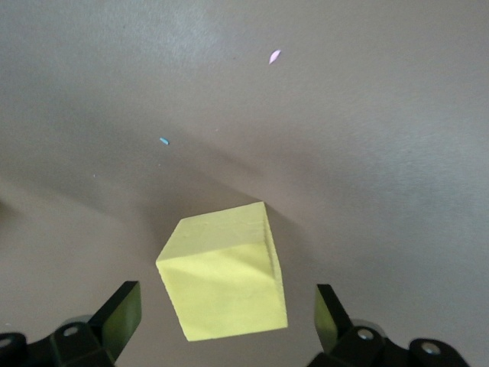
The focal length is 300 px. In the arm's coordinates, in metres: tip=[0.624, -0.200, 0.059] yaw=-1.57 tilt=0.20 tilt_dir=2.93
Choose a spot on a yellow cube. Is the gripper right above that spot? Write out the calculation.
Yellow cube: pixel (226, 280)
Spot straight below the gripper: (229, 291)
Gap right in the picture ≈ -0.002 m
Gap up in the picture ≈ 0.007 m
Picture right, in the arm's axes = (cos(yaw), sin(yaw)) = (cos(-1.57), sin(-1.57)) = (0.001, -1.000)
Picture up, in the arm's axes = (-sin(yaw), cos(yaw)) = (1.000, 0.001)
Move = gap right × picture right + gap up × picture up = -0.002 × (0.001, -1.000) + 0.007 × (1.000, 0.001) = (0.007, 0.002) m
Target = tip + move = (0.624, -0.200) + (0.007, 0.002) = (0.631, -0.198) m
Length of the move = √(0.007² + 0.002²) = 0.007 m
Lined up (within 0.02 m)? 0.007 < 0.02, so yes
